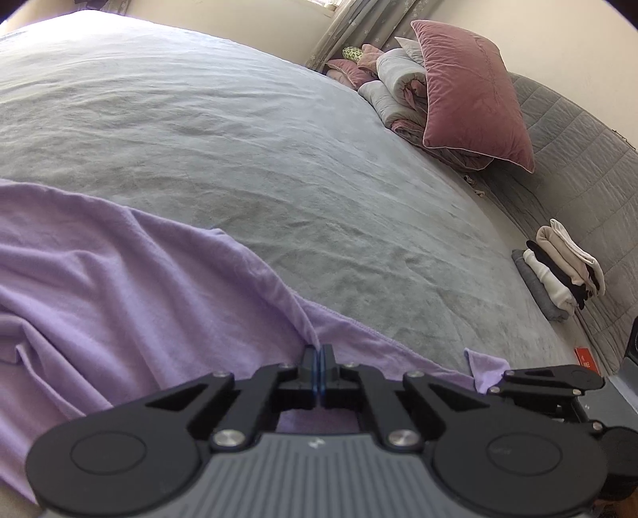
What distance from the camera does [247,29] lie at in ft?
5.28

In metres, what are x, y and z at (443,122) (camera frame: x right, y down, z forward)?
(0.394, -0.492, 0.770)

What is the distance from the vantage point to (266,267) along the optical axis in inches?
6.58

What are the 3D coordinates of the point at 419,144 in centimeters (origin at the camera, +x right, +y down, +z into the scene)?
(36.0, -48.1, 92.4)

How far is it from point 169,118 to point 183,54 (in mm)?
464

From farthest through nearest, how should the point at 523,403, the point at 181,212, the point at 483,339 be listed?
the point at 483,339 > the point at 181,212 > the point at 523,403

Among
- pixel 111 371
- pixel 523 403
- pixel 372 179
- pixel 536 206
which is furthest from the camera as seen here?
pixel 536 206

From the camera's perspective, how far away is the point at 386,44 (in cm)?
179.8

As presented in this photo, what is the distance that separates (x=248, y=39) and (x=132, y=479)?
2534 mm

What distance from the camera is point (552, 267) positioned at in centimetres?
53.4

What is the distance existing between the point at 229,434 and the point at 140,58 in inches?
26.25

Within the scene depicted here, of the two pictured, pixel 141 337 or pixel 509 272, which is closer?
pixel 141 337

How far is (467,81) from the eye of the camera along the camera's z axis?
0.71 m

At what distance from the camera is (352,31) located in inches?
64.84

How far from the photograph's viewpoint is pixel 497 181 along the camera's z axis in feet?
3.33

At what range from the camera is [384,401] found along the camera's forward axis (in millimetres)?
77

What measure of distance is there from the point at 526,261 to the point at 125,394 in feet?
2.51

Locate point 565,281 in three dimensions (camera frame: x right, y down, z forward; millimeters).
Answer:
(562, -1, 499)

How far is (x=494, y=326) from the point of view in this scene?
32.8 centimetres

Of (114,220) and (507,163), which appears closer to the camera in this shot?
(114,220)

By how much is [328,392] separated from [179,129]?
31.1 centimetres

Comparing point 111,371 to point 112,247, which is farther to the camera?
point 112,247

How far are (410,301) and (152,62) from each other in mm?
614
